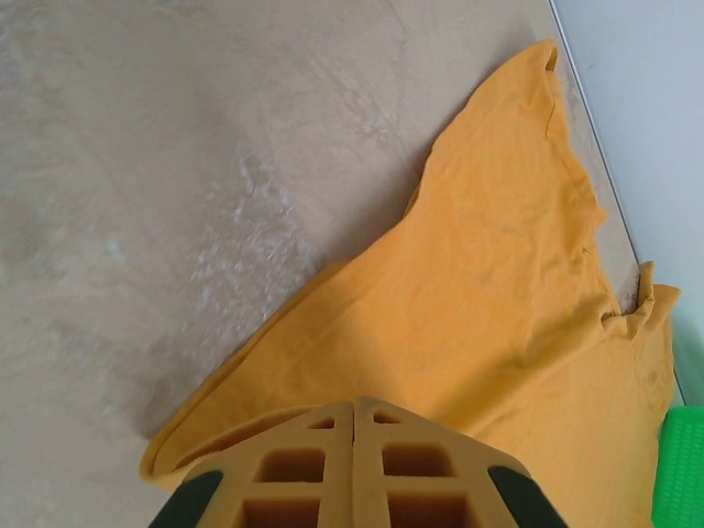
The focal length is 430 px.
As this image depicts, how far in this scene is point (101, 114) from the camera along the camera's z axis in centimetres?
16.4

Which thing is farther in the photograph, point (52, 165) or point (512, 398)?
point (512, 398)

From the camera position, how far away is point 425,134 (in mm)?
283

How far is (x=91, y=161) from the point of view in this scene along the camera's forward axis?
6.39 inches

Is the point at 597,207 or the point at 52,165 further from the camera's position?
the point at 597,207

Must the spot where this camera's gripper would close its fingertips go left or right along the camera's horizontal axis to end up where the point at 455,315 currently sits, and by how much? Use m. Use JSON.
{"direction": "right", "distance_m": 0.076}

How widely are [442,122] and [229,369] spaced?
0.212m

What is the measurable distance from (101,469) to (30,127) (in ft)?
0.429

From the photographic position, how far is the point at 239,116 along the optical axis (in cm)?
20.0

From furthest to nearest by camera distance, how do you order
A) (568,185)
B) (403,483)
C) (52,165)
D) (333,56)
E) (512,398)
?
(568,185) > (512,398) > (333,56) > (52,165) > (403,483)

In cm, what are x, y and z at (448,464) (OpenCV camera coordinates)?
(1.6, 3.2, 6.7)

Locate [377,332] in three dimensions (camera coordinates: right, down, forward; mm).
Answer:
(18, 42, 252)

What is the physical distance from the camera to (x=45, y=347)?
0.505ft

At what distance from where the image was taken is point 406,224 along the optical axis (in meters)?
0.259

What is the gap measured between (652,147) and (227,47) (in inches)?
21.39

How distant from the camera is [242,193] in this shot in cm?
20.2

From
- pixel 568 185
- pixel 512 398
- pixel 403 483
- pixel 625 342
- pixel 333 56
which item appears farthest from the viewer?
pixel 625 342

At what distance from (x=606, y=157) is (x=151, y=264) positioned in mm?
505

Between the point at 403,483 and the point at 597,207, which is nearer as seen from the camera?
the point at 403,483

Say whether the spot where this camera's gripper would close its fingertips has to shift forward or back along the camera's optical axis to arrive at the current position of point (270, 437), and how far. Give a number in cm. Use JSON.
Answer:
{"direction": "back", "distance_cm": 2.0}

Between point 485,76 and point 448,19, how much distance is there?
0.177 feet

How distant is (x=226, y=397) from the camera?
196 millimetres

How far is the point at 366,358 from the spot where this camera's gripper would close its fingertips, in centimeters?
15.3

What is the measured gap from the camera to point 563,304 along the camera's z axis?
401mm

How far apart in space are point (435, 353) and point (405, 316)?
0.041 meters

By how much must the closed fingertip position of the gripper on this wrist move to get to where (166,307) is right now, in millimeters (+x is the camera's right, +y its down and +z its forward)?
(-77, -15, 87)

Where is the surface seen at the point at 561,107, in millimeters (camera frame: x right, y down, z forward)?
(187, -135, 372)
